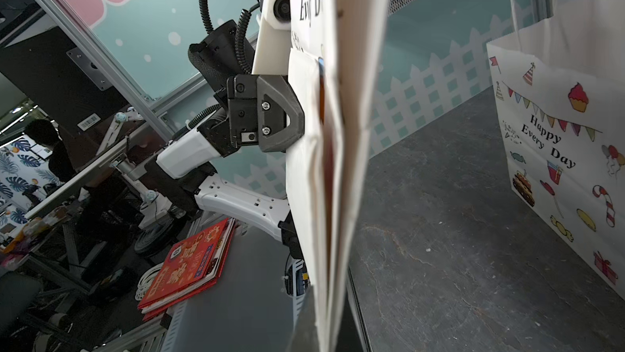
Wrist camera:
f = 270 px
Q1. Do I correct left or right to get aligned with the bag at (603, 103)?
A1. Going by the photo, right.

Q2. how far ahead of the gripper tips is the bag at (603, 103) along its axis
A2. Close to 0.160 m.

